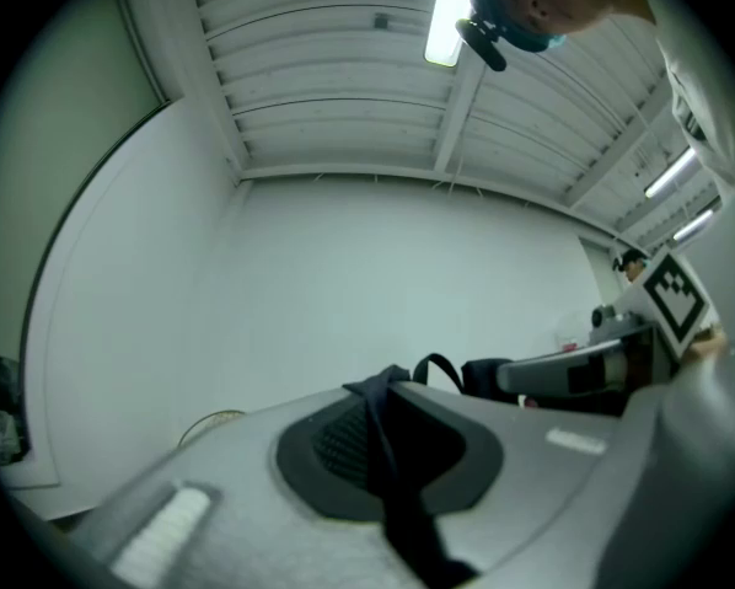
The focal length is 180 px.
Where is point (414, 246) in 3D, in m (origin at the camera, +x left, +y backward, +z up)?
(-0.386, -1.458, 0.393)

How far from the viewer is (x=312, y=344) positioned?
116.4cm

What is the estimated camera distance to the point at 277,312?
122.6 cm

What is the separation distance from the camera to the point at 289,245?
1.425 m

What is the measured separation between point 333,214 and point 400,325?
110.2 centimetres

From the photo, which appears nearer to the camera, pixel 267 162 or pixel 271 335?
pixel 271 335

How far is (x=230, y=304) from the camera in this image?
121.7 centimetres

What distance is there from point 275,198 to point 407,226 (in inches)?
51.72

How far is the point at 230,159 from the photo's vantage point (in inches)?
53.23

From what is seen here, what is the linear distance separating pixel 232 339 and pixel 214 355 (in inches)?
7.43

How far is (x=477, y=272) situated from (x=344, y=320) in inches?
44.62

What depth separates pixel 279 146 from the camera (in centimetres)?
148.3

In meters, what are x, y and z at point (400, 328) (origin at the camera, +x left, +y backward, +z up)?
(-0.217, -1.216, -0.231)

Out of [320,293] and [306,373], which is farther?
[320,293]

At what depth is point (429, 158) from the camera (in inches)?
60.55

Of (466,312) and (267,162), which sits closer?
(466,312)

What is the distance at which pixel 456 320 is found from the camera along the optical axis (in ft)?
4.088

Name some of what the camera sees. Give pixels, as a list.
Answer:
- black backpack strap [400, 496]
